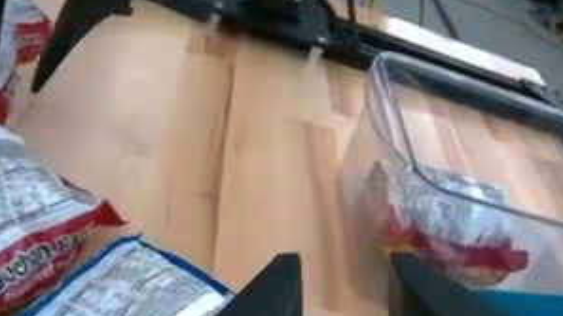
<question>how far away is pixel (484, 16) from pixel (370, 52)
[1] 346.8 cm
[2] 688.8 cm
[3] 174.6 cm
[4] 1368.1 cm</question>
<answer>1</answer>
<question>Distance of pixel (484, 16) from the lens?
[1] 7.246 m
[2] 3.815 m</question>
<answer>2</answer>
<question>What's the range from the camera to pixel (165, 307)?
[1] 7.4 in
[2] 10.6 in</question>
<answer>2</answer>
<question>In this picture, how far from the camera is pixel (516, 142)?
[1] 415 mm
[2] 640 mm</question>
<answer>2</answer>
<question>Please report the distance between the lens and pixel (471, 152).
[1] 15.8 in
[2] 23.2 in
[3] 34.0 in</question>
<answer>2</answer>
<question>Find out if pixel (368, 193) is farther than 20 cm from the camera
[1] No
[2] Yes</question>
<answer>2</answer>
